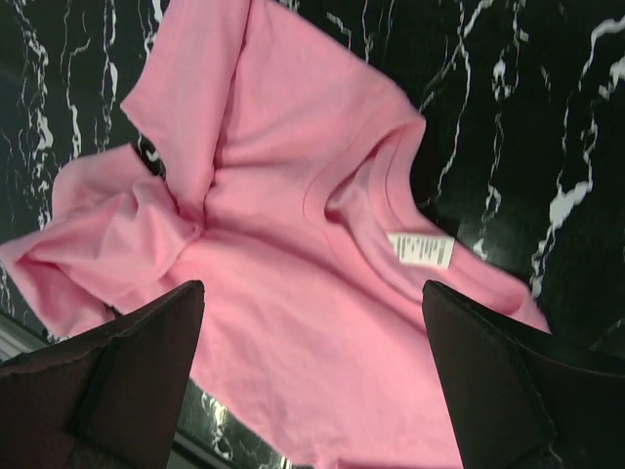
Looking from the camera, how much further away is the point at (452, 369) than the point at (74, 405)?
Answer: 4.8 centimetres
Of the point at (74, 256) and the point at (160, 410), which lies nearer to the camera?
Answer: The point at (160, 410)
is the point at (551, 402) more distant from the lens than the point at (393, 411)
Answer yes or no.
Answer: No
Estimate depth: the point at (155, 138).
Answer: 32.6 centimetres
